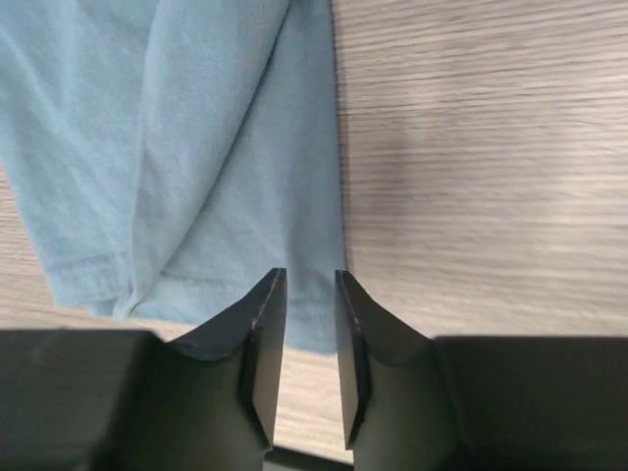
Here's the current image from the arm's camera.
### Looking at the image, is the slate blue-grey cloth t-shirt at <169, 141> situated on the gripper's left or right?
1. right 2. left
2

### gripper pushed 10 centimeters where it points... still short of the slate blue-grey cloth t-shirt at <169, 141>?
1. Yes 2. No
2

